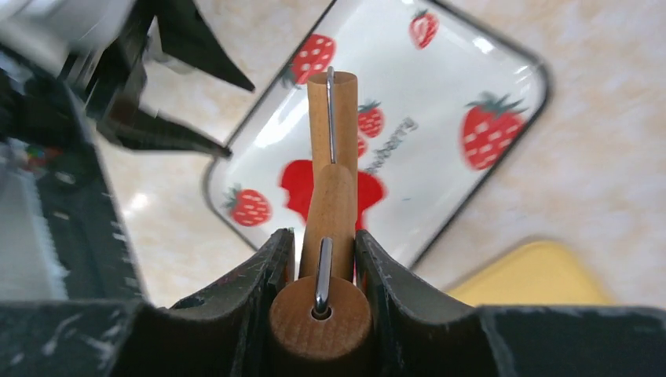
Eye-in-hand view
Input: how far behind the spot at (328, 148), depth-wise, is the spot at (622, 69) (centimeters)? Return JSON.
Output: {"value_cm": 14.9}
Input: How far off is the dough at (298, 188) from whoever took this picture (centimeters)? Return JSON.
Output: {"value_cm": 40.8}
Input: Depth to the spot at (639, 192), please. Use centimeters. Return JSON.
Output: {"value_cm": 33.2}
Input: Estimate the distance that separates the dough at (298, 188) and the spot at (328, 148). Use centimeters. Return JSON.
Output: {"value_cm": 21.7}
